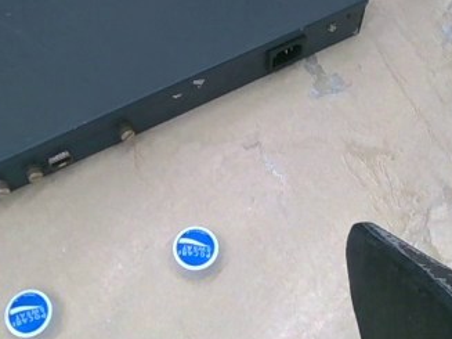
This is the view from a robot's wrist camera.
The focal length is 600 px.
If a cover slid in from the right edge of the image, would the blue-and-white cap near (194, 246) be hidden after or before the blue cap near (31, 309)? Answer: before
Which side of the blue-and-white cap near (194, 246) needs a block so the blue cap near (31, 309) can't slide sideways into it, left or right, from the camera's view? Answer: left
